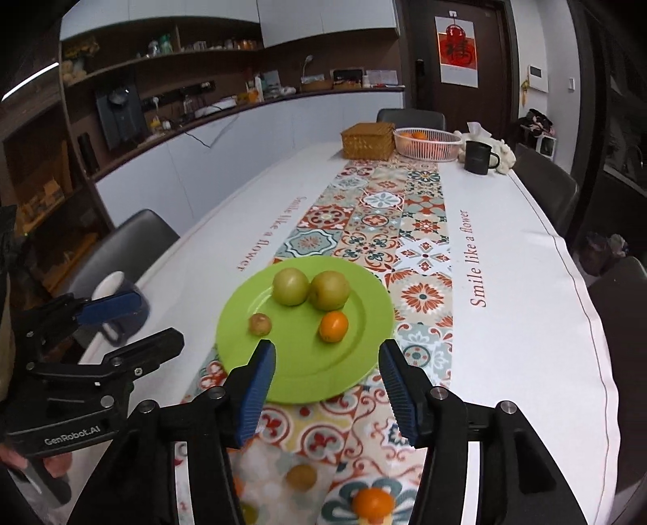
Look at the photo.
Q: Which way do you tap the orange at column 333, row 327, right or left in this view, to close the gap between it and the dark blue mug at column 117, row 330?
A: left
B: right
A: A
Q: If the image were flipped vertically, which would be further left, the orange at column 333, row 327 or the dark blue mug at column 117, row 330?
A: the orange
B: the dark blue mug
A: B
